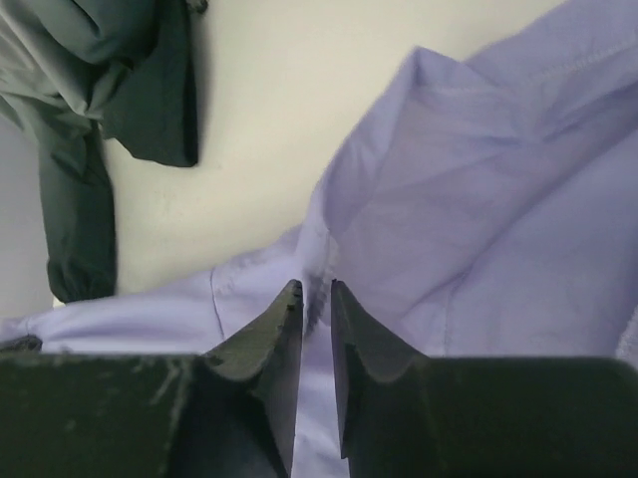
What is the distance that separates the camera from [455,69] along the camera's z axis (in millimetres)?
242

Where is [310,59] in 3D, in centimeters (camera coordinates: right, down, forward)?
(-0.8, -15.2, 32.2)

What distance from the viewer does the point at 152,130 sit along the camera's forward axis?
0.39m

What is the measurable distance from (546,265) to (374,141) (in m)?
0.13

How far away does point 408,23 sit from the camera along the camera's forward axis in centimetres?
27.1

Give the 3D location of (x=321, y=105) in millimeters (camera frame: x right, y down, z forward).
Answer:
(1, -111, 315)

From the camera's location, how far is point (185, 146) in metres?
0.39

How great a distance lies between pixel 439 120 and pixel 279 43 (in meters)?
0.17

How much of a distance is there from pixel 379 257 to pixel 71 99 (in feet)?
1.20

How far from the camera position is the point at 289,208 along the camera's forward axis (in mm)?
332

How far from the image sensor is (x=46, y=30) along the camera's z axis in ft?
1.18

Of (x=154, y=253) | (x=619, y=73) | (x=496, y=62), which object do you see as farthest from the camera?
(x=154, y=253)

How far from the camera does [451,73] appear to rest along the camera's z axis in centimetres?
24.5

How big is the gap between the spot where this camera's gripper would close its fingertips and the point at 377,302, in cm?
12.3

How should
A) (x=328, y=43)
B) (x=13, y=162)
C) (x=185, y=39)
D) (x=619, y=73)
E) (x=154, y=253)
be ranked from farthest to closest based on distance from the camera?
(x=13, y=162), (x=154, y=253), (x=185, y=39), (x=328, y=43), (x=619, y=73)

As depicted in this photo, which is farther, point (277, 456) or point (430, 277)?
point (430, 277)

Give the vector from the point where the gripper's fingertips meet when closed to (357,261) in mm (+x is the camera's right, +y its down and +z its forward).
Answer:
(27, -4, 120)

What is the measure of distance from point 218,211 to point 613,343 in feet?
1.07

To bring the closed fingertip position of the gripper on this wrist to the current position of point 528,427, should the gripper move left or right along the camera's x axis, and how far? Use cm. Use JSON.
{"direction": "right", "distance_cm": 1.8}

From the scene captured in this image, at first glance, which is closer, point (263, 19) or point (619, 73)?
point (619, 73)

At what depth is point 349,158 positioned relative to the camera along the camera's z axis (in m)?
0.26

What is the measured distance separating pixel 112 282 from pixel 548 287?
0.49m

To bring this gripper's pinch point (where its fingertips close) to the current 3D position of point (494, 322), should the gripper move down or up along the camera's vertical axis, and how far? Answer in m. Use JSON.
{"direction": "down", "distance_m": 0.030}

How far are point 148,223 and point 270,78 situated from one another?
237 mm

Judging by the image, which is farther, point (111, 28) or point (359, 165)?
point (111, 28)

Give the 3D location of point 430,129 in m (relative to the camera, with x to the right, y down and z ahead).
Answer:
(0.073, -0.075, 0.258)

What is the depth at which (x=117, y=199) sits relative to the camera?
514mm
